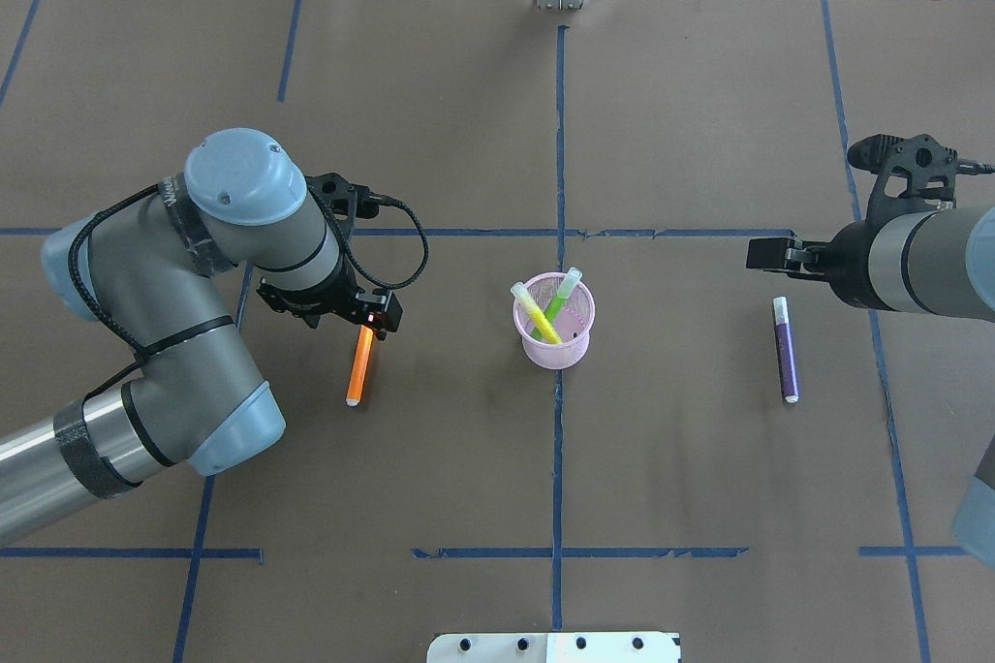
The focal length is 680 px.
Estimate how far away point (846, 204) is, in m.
0.918
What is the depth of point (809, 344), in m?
0.848
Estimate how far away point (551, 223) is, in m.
0.902
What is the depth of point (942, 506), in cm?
78.0
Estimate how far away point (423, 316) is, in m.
0.855
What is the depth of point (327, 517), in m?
0.765
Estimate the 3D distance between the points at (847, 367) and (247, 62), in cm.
93.2
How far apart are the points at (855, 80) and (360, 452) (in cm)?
85.0
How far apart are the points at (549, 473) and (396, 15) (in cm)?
72.0
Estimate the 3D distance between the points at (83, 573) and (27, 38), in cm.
78.8
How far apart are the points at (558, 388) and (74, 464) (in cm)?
47.8
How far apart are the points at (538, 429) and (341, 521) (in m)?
0.243
